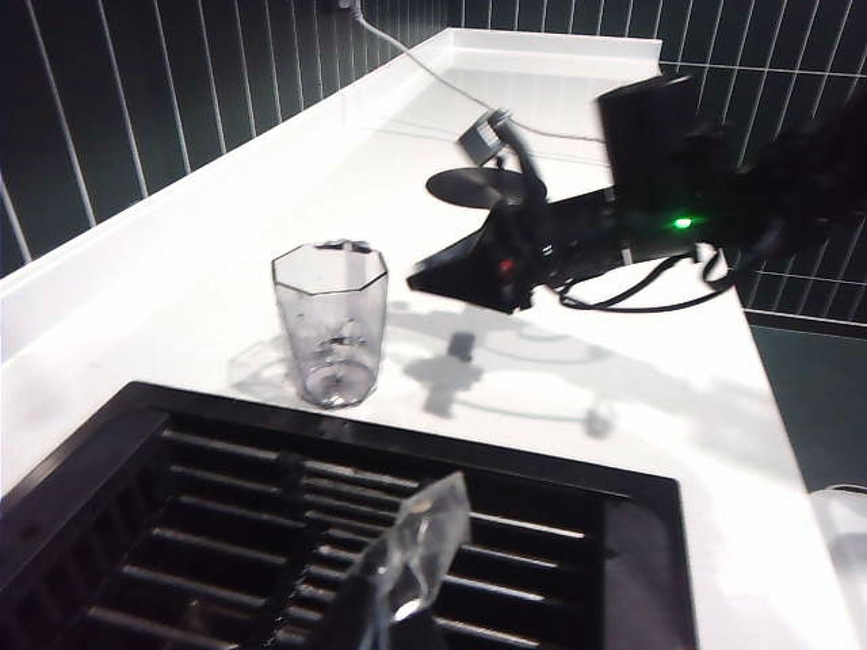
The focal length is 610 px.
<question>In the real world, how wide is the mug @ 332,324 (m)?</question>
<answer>0.070m</answer>
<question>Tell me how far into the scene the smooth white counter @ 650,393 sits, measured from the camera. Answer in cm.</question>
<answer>48.5cm</answer>
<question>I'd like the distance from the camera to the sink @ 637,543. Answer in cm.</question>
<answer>35.5cm</answer>
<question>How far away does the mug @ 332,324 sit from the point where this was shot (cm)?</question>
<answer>41.3cm</answer>
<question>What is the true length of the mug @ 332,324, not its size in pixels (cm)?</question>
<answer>12.2cm</answer>
